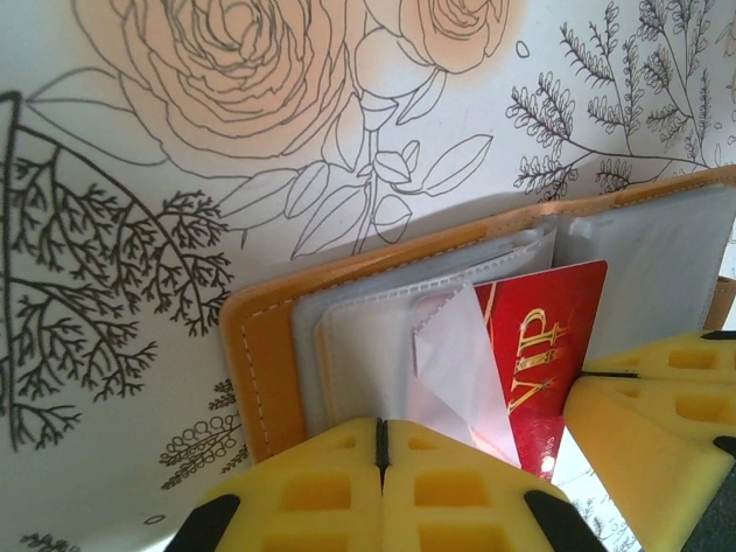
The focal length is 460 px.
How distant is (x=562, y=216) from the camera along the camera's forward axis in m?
0.109

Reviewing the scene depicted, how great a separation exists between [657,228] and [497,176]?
49 millimetres

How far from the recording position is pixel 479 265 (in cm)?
9.3

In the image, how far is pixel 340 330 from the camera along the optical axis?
0.267 feet

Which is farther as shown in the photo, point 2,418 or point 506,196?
point 506,196

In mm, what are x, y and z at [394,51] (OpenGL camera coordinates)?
(5, 38, -77)

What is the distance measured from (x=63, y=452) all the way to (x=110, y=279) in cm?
2.8

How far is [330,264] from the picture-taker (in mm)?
84

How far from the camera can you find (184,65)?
0.060 meters

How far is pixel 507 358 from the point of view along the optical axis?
102mm

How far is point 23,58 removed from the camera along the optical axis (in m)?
0.051

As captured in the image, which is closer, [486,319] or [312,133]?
[312,133]

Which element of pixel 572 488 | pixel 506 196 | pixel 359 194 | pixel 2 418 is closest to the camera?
pixel 2 418

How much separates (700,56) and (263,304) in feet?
0.490

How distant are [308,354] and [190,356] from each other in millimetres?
20

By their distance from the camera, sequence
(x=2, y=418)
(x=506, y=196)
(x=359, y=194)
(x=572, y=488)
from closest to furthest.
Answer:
(x=2, y=418) < (x=359, y=194) < (x=506, y=196) < (x=572, y=488)

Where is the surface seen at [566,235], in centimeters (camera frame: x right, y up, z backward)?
(4.8, 1.0, -10.8)

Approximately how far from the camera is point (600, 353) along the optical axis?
12.4 centimetres

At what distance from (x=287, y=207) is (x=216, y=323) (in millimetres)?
23

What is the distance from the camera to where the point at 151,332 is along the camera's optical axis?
7.0 centimetres

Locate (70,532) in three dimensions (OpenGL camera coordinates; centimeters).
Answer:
(-4.8, -4.1, -7.3)

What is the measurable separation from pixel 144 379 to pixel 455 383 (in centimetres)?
6.0

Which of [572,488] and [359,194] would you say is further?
[572,488]
